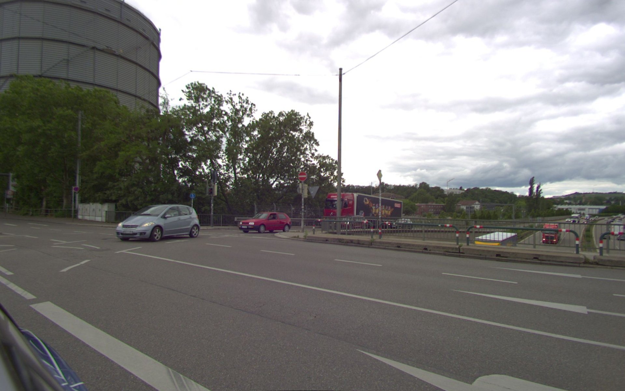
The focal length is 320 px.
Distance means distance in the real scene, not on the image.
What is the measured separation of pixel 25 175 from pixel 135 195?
20.3 meters

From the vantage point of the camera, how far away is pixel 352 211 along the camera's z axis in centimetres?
3588

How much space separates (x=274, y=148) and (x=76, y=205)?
21.3 meters

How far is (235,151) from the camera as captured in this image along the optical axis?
31.3 metres

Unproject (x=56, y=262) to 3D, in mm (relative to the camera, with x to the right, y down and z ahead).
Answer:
(-6319, 1654, 8162)

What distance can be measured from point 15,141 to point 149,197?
15257 millimetres

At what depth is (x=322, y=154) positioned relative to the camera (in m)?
44.2

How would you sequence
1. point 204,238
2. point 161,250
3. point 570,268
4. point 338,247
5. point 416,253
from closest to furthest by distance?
point 570,268 < point 161,250 < point 416,253 < point 338,247 < point 204,238

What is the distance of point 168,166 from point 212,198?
295 inches

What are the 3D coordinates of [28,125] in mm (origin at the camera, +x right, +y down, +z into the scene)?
(-24474, -5829, 28455)

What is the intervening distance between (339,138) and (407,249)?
13101 mm

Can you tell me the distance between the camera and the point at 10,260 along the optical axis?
845cm

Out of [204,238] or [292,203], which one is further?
[292,203]

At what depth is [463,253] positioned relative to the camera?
438 inches

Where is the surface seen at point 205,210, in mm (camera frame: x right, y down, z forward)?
(-8937, 1365, 28393)

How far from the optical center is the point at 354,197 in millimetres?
36289

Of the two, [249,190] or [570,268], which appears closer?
[570,268]

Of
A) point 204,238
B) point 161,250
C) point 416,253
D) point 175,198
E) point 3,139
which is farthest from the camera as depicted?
point 3,139

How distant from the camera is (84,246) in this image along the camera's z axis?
11.3m

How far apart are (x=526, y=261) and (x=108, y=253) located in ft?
41.6

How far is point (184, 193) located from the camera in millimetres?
28444

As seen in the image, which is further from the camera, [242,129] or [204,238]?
[242,129]

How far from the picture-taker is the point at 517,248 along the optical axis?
10600 millimetres
